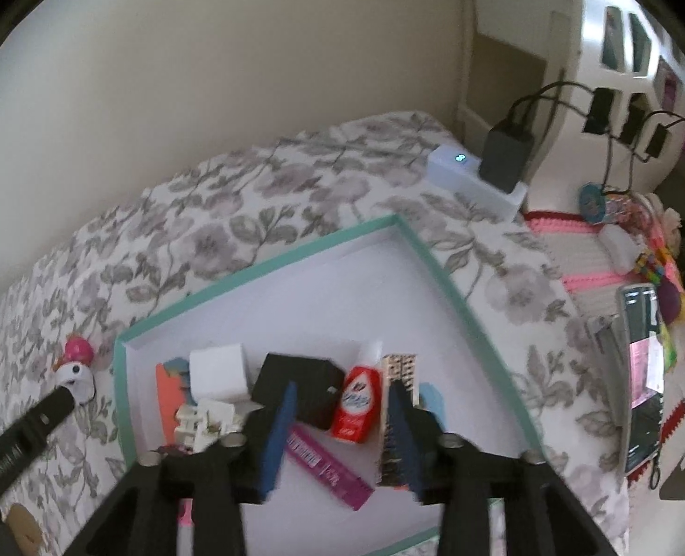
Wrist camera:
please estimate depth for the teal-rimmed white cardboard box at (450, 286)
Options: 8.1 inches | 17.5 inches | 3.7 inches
8.1 inches
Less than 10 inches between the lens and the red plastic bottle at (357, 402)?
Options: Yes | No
Yes
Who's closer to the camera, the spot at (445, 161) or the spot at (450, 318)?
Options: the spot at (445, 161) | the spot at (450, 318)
the spot at (450, 318)
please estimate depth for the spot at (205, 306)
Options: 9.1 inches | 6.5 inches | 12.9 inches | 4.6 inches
9.1 inches
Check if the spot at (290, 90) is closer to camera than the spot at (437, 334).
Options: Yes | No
No
